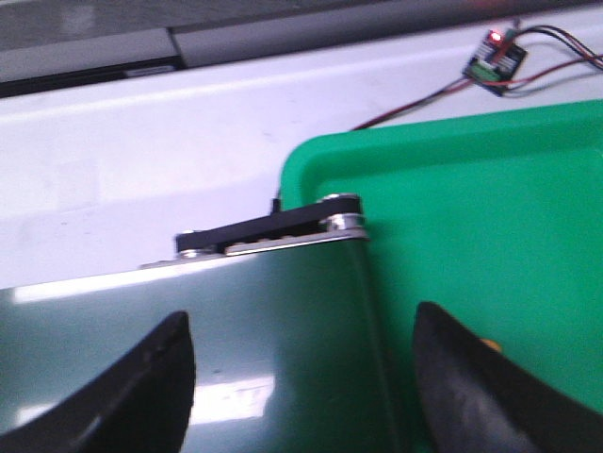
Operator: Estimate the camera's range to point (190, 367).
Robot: roughly 10.9 cm
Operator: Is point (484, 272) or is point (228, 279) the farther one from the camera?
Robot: point (484, 272)
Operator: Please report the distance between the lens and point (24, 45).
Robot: roughly 32.2 cm
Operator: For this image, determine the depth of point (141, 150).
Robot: roughly 35.7 cm
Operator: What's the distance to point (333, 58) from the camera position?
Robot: roughly 38.0 cm
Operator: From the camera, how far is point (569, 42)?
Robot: roughly 36.5 cm
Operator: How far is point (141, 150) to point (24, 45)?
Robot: roughly 10.2 cm
